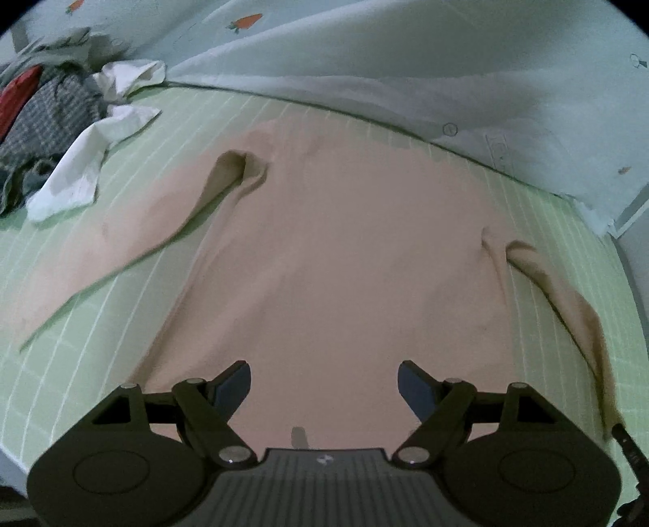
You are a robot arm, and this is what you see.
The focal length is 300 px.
the camera and the surface at (x=498, y=305) less than 59 centimetres apart?
a: No
b: Yes
b: Yes
What depth does the camera see the surface at (x=220, y=186) at?
a: 32 centimetres
b: 53 centimetres
c: 19 centimetres
a: 32 centimetres
what is distance between the surface at (x=568, y=163) and the surface at (x=529, y=157)
a: 3 centimetres
b: 10 centimetres
c: 6 centimetres
b: 10 centimetres
